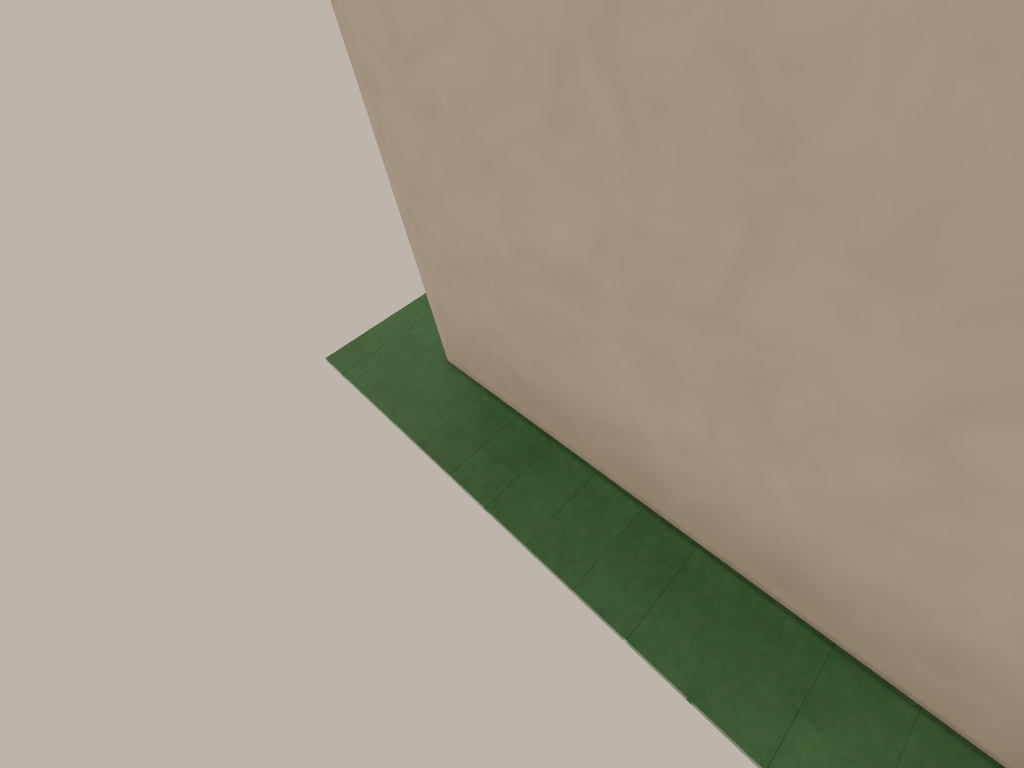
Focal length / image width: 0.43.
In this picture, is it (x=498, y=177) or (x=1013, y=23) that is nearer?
(x=1013, y=23)

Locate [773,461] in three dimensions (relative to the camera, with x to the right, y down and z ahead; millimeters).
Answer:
(962, 285, 1713)

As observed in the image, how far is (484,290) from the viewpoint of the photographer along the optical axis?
253.0cm

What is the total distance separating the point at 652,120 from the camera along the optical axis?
1.27 metres

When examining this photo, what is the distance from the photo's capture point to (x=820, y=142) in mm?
1020

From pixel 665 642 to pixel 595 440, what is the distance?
103.5 centimetres

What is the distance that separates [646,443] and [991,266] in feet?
4.81

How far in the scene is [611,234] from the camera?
1622mm

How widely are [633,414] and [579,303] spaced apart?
60.3cm

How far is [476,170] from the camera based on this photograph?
1.95 meters

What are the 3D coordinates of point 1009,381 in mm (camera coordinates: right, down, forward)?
(1102, -6, 1031)

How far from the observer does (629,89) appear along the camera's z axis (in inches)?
49.67

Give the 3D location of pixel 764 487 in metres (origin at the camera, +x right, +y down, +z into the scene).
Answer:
(0.995, 0.408, 1.836)

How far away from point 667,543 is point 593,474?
56.4 centimetres

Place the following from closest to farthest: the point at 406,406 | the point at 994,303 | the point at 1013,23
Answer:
the point at 1013,23 < the point at 994,303 < the point at 406,406

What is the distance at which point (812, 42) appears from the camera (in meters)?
0.93

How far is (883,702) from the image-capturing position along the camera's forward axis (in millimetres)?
1969

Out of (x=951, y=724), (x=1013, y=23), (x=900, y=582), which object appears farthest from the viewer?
(x=951, y=724)

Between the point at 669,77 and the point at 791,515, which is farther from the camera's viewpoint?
the point at 791,515

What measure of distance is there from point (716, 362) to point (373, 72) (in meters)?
1.92

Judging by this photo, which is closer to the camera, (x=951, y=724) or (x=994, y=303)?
(x=994, y=303)

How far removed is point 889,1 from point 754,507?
1.69 metres

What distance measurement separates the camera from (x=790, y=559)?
1.99m
